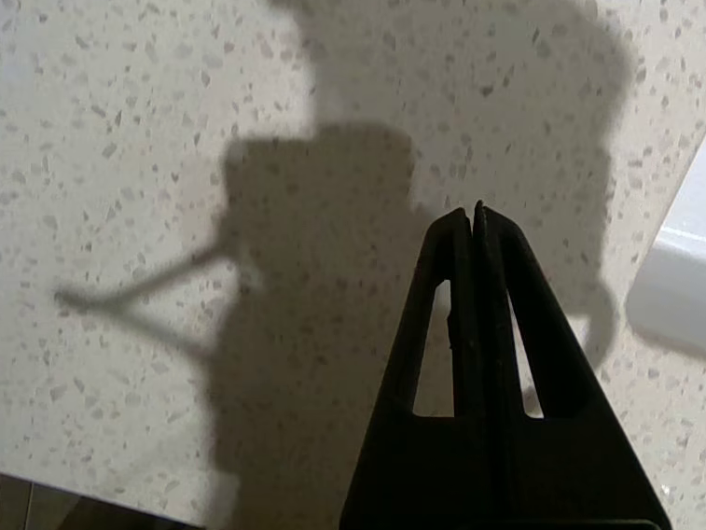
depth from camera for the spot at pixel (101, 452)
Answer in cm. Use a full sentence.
Seen from the camera, the spot at pixel (101, 452) lies at a depth of 23.8 cm.
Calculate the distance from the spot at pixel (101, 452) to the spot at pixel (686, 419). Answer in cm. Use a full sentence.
A string stretched from the spot at pixel (101, 452) to the spot at pixel (686, 419) would measure 21.5 cm.
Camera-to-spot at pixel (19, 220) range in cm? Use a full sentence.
The spot at pixel (19, 220) lies at roughly 20.9 cm from the camera.
